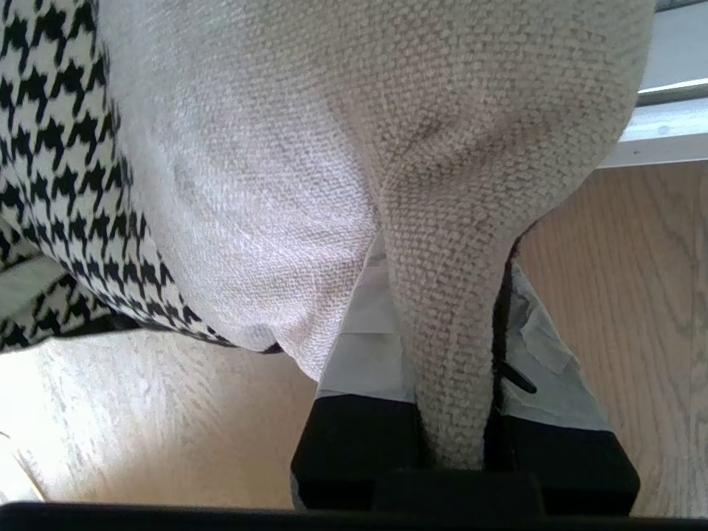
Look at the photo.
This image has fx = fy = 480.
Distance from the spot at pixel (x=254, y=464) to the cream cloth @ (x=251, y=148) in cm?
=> 56.8
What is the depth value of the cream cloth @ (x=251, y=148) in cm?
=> 12.5
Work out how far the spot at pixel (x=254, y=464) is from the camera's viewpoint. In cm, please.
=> 60.9
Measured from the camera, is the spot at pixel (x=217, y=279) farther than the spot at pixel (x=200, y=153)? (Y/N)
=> Y.
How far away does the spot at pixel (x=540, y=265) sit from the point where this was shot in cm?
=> 33.8
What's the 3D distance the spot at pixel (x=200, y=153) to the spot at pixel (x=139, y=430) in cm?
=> 74.5
